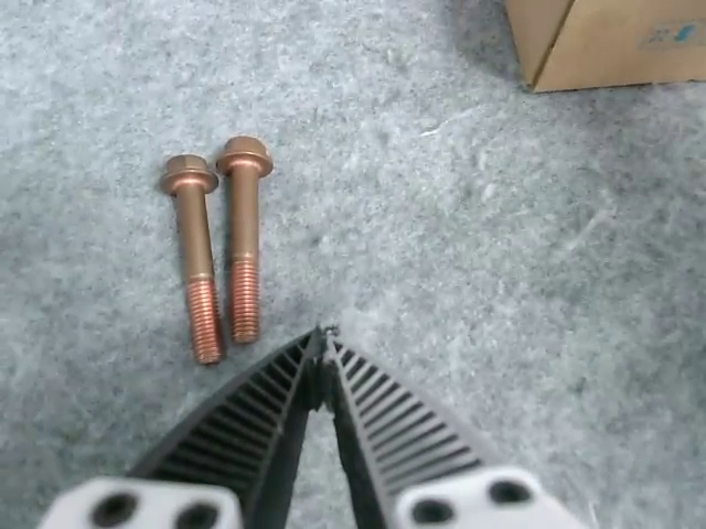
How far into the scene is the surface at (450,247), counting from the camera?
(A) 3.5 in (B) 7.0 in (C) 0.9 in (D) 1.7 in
(B) 7.0 in
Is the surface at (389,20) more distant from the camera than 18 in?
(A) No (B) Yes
(A) No
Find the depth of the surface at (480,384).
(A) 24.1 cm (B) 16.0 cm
(B) 16.0 cm
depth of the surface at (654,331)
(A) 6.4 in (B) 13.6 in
(A) 6.4 in
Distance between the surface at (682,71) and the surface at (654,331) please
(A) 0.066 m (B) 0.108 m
(B) 0.108 m
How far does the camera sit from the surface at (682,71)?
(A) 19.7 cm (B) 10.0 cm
(A) 19.7 cm
